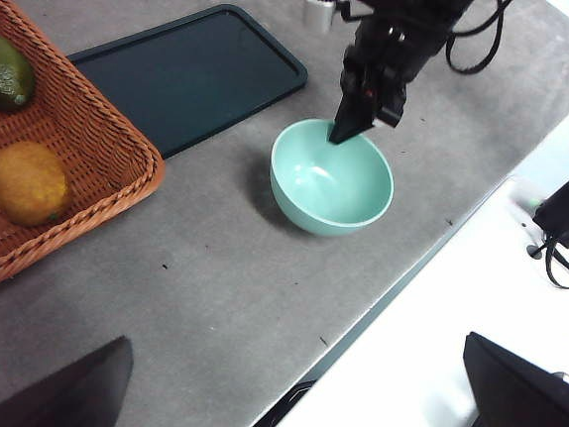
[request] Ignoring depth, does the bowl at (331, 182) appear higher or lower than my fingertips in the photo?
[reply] higher
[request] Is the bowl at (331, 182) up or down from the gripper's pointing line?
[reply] down
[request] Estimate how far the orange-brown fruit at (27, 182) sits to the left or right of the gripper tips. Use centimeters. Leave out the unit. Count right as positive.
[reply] -21.3
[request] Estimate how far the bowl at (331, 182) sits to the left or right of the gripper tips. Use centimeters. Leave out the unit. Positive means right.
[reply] 3.3
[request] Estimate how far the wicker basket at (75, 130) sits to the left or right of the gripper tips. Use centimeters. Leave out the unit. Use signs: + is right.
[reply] -21.1
